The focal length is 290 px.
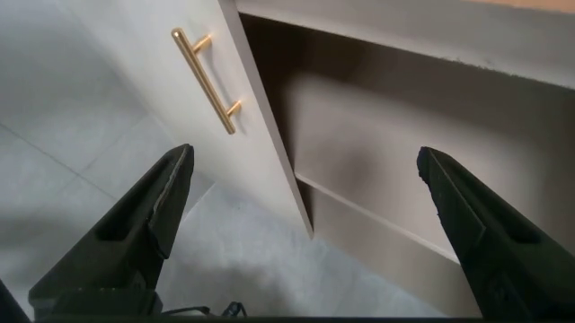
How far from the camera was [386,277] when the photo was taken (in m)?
0.65

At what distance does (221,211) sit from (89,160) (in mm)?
418

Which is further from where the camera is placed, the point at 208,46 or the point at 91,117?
the point at 91,117

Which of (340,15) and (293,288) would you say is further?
(293,288)

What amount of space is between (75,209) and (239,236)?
0.43 m

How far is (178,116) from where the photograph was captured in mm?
568

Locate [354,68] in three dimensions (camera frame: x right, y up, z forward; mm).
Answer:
(140, 191, 614)

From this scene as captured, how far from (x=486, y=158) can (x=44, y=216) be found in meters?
0.87

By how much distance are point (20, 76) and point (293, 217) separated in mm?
569

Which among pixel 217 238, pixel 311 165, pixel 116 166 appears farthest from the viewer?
pixel 217 238

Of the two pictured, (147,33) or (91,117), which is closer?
(147,33)

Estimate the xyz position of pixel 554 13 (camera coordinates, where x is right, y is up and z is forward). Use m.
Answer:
(0.109, 0.060, 0.121)

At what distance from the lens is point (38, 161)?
58.6 cm

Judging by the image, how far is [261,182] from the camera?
0.59 m

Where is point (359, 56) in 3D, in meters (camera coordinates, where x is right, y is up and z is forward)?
(0.155, 0.220, 0.627)

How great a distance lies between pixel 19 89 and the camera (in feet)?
1.69

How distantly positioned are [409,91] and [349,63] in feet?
0.46

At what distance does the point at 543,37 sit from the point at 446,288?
0.62 m

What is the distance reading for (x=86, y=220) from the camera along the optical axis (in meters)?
0.72

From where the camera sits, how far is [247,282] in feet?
2.72

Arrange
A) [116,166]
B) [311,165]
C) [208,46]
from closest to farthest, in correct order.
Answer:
[208,46] < [311,165] < [116,166]

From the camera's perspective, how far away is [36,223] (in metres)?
0.63

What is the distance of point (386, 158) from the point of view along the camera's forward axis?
1.618 feet
